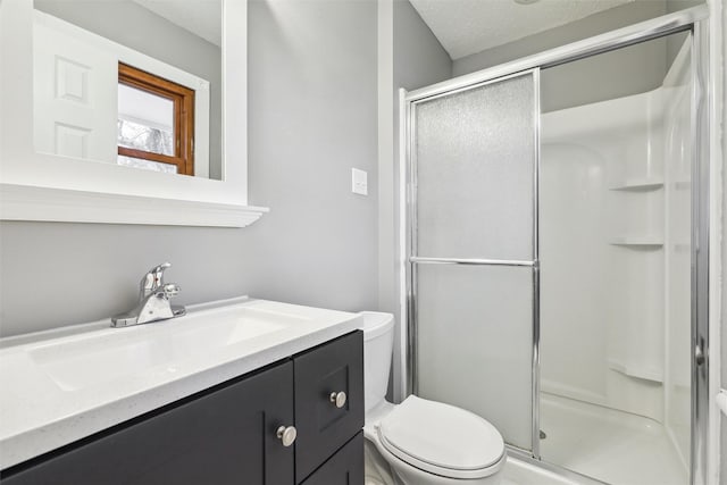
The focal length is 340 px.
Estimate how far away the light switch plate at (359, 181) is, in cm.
162.2
